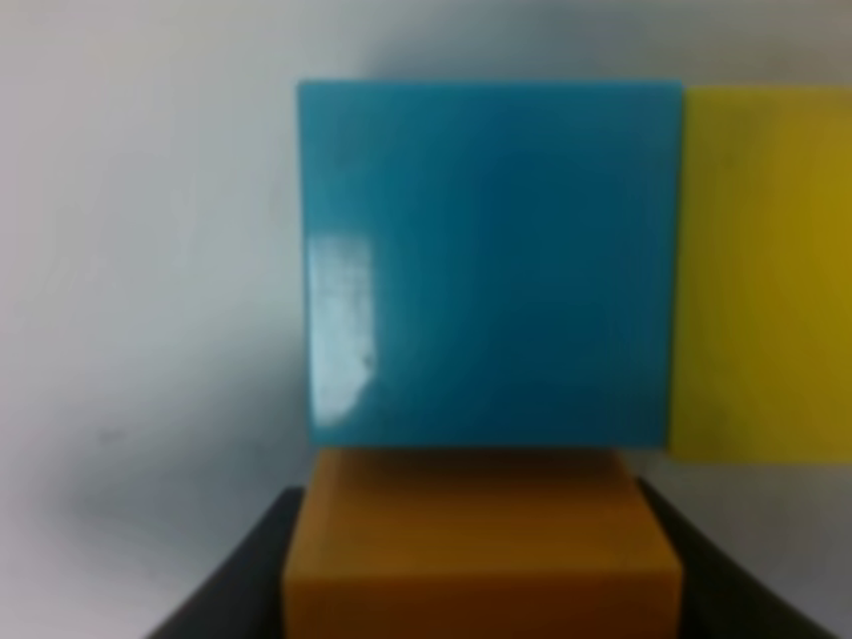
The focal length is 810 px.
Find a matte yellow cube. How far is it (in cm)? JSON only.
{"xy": [768, 273], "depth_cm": 9.1}
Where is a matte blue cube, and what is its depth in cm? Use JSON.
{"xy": [490, 265], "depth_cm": 9.1}
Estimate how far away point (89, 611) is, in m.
0.085
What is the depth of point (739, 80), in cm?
13.5
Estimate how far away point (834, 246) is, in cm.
9.1
